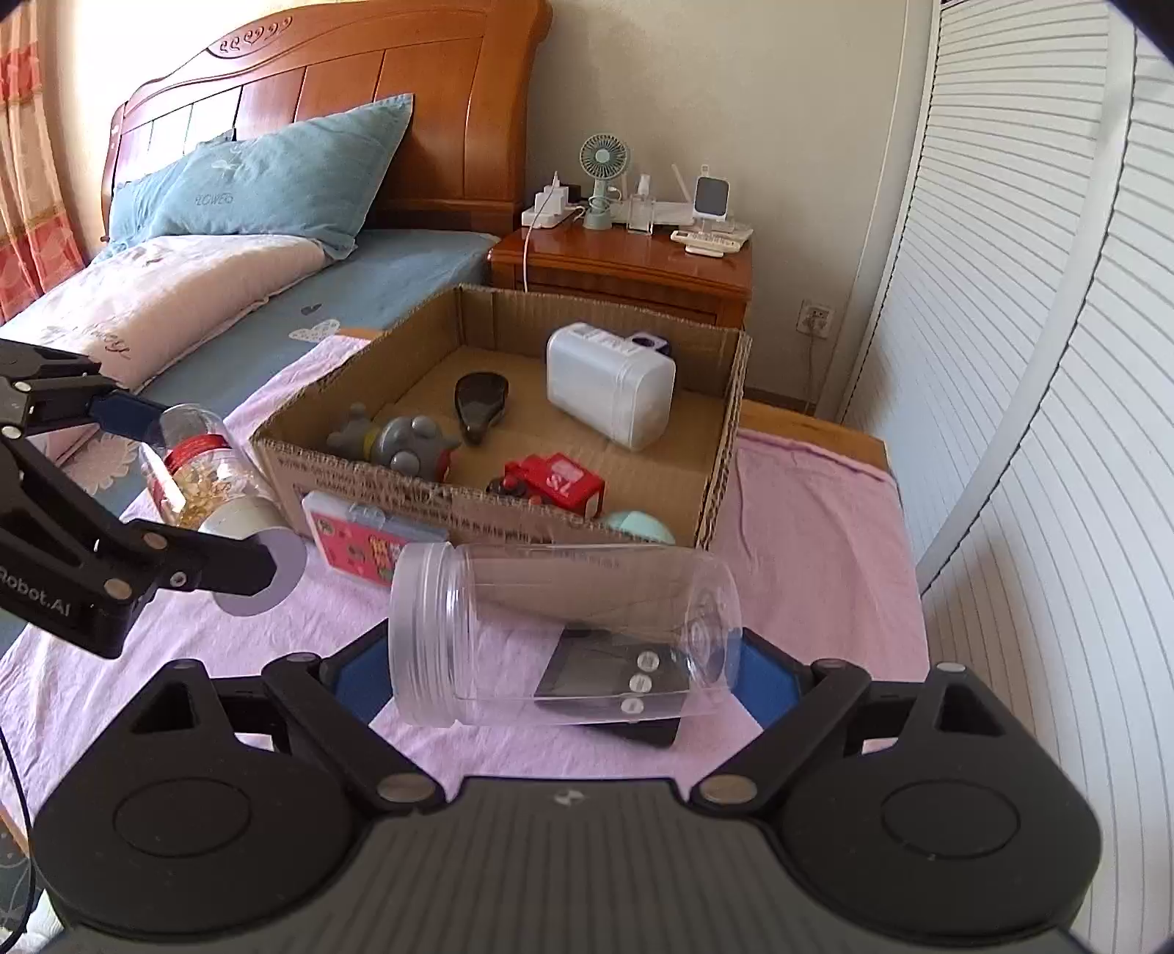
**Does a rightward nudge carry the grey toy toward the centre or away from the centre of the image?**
toward the centre

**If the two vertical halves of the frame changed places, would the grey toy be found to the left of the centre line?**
no

